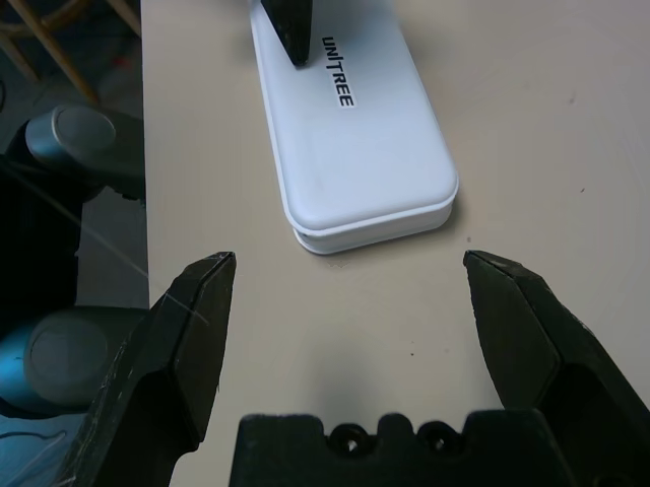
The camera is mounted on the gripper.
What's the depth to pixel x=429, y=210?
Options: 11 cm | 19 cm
19 cm
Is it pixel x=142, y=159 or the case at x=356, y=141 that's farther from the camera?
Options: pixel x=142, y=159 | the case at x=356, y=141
pixel x=142, y=159
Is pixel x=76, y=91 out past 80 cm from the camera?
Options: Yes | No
Yes
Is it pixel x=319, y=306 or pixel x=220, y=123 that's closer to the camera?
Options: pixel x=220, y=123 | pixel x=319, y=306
pixel x=319, y=306
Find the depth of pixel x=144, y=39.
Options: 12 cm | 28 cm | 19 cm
28 cm
